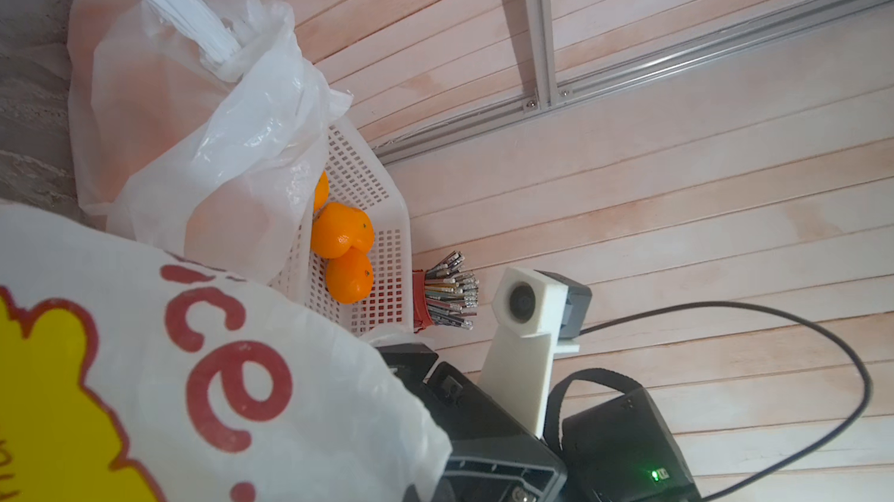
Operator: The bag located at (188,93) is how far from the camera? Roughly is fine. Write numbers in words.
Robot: Two hundred sixty-one millimetres.
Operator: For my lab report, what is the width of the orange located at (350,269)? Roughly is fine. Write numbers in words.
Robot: Sixty-eight millimetres.
